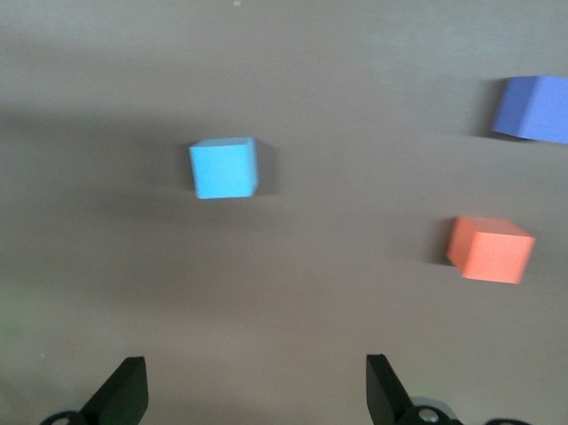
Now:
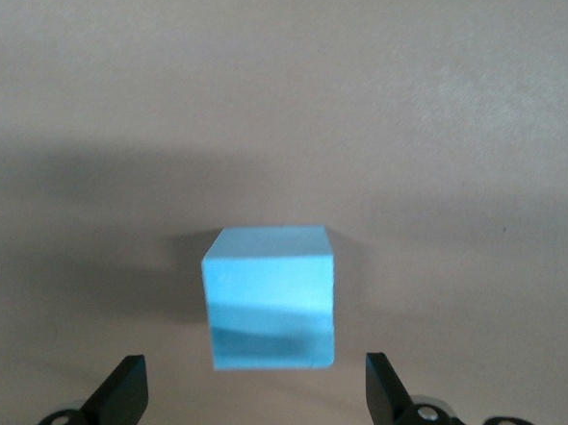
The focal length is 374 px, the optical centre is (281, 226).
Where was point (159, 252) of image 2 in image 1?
[176, 149]
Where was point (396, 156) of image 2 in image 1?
[289, 97]
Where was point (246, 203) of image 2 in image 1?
[218, 123]
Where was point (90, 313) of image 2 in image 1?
[143, 183]
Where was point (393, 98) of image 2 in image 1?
[285, 68]
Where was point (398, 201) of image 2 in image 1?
[292, 120]
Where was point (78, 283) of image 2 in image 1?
[137, 167]
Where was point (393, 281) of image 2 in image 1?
[293, 162]
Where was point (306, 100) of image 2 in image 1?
[243, 70]
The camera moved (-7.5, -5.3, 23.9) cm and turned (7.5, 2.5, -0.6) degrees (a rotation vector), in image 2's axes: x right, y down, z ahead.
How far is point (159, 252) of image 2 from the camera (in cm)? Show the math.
Match in image 1: (176, 149)
Lens distortion: small
Corrected for the turn = (176, 149) rotated by (-7.5, -2.5, 0.6) degrees = (161, 197)
Disparity in y = 197 - 252 = -55 px
Pixels from centre = 197 - 226 = -29 px
Depth = (focal length * move down - pixels from centre * move ahead) / disparity = (374 * (-5.3) - (-29) * 23.9) / (-55) = (-1982.2 - (-693.1)) / (-55) = -1289.1 / (-55) = 23.4 cm
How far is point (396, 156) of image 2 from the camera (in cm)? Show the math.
Match in image 1: (289, 97)
Lens distortion: small
Corrected for the turn = (289, 97) rotated by (-7.5, -2.5, 0.6) degrees = (274, 150)
Disparity in x = 274 - 396 = -122 px
Pixels from centre = 274 - 281 = -7 px
Depth = (focal length * move right - pixels from centre * move ahead) / disparity = (374 * (-7.5) - (-7) * 23.9) / (-122) = (-2805 - (-167.3)) / (-122) = -2637.7 / (-122) = 21.6 cm
